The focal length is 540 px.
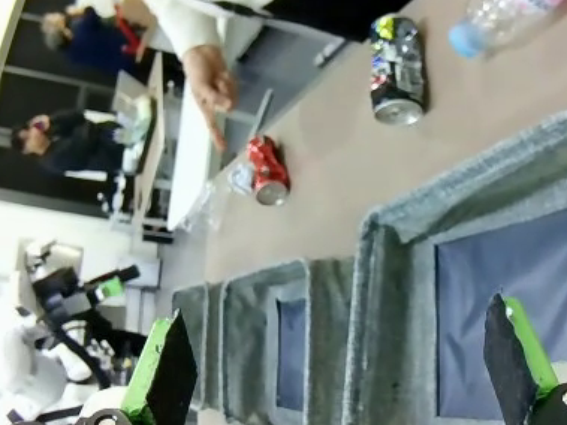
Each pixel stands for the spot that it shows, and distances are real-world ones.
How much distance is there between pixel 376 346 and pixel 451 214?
0.455 feet

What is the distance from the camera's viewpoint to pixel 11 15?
4484mm

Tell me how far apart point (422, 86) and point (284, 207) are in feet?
1.247

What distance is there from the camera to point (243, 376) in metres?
0.796

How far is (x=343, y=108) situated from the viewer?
2.361 feet

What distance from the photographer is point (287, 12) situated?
0.841 meters

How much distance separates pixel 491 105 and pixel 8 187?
5.265 metres

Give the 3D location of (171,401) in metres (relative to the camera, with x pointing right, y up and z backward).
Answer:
(-0.028, -0.046, -0.126)

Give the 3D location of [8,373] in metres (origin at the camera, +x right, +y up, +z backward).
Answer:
(-0.475, -0.279, -0.834)

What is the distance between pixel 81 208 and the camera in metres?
5.143

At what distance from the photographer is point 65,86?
15.923 ft

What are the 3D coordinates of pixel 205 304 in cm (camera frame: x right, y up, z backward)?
(-13.0, -15.3, -89.6)

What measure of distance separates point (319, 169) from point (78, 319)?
0.485 m

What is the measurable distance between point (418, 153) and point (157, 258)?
5252 mm

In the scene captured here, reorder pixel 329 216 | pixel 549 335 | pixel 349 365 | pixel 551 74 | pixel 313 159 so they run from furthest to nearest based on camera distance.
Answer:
1. pixel 313 159
2. pixel 329 216
3. pixel 349 365
4. pixel 551 74
5. pixel 549 335

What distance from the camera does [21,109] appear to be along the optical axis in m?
4.722

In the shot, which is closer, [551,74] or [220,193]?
[551,74]

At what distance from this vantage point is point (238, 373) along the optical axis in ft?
2.606

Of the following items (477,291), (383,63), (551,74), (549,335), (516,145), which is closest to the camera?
(516,145)

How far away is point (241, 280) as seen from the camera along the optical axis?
2.592 feet

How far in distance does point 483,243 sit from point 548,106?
0.123m

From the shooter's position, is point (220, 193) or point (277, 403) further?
point (220, 193)
